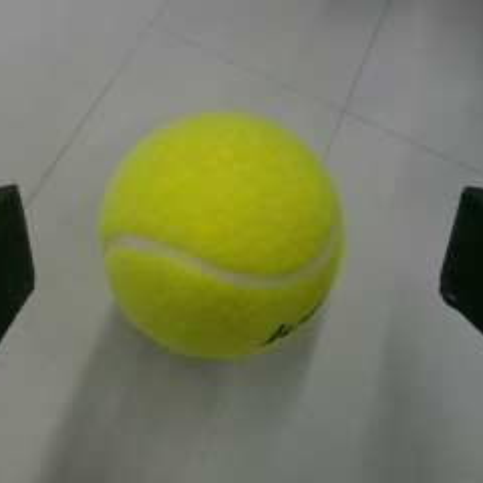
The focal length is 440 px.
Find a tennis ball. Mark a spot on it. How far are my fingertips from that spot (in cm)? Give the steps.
Where the fingertips would meet: at (228, 222), depth ≈ 10.8 cm
Tennis ball: at (222, 216), depth ≈ 9.2 cm
Forward = object depth - fingertip depth = 9.2 - 10.8 = -1.6 cm
Right of the fingertips ≈ -0.2 cm
Down from the fingertips ≈ -0.1 cm
Straight-line distance = √(forward² + right² + down²) = √((-1.6)² + (-0.2)² + (-0.1)²) = 1.6 cm
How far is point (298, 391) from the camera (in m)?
0.143
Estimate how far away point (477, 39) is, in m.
0.212
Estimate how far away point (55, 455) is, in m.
0.128
